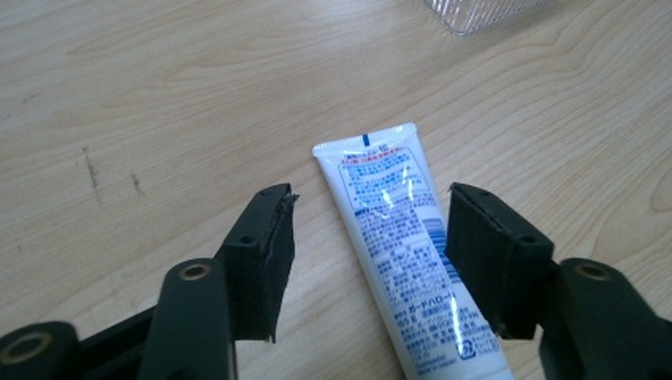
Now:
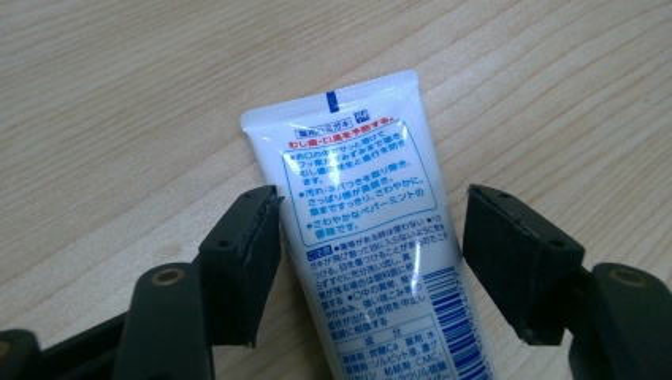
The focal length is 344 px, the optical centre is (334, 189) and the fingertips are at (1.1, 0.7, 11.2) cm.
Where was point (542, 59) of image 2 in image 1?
[492, 119]
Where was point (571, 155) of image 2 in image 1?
[517, 172]
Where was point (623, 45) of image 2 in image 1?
[543, 111]
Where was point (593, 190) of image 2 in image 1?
[534, 193]
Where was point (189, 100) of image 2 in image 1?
[281, 141]
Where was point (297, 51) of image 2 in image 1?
[344, 115]
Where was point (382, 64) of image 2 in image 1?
[395, 121]
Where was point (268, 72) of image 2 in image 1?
[328, 126]
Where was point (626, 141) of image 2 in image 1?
[553, 164]
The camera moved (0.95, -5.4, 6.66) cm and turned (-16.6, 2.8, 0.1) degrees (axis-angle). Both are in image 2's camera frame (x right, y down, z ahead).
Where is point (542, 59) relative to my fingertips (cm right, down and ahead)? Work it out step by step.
Match in image 1: (492, 119)
Lens distortion: small
Corrected for the turn = (492, 119) rotated by (16.6, -2.8, -0.1) degrees = (488, 8)
Parallax in x = 488 - 542 = -54 px
Pixels from centre = 488 - 334 = 154 px
Depth = (focal length × move right - pixels from centre × move ahead) / parallax = (344 × 0.95 - 154 × 6.66) / (-54) = (326.8 - 1025.64) / (-54) = -698.84 / (-54) = 12.9 cm
Right of the camera ≈ 7.9 cm
Down from the camera ≈ -5.0 cm
From the fingertips = (right, down, depth) - fingertips = (7.9, -5.0, 12.9) - (1.1, 0.7, 11.2) = (6.8, -5.7, 1.7) cm
Between the fingers? no
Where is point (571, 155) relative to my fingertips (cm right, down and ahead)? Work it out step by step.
Match in image 1: (517, 172)
Lens distortion: small
Corrected for the turn = (517, 172) rotated by (16.6, -2.8, -0.1) degrees = (506, 69)
Parallax in y = 69 - 155 = -86 px
Pixels from centre = 69 - 189 = -120 px
Depth = (focal length × move down - pixels from centre × move ahead) / parallax = (344 × (-5.4) - (-120) × 6.66) / (-86) = (-1857.6 - (-799.2)) / (-86) = -1058.4 / (-86) = 12.3 cm
Right of the camera = (x - centre x) × depth / focal length = (571 - 334) × 12.3 / 344 = 8.5 cm
Down from the camera = (y - centre y) × depth / focal length = (155 - 189) × 12.3 / 344 = -1.2 cm
From the fingertips = (right, down, depth) - fingertips = (8.5, -1.2, 12.3) - (1.1, 0.7, 11.2) = (7.4, -1.9, 1.1) cm
Between the fingers? no
